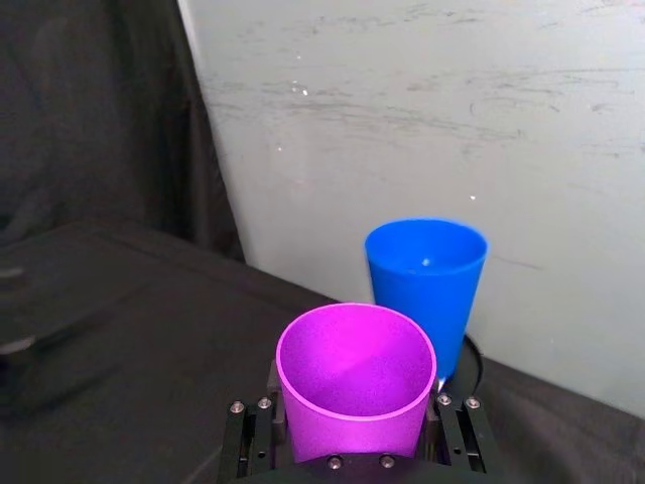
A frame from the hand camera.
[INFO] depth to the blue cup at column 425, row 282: 0.182m.
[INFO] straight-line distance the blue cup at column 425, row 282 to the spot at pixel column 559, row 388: 0.237m.
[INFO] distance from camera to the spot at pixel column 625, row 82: 0.425m.
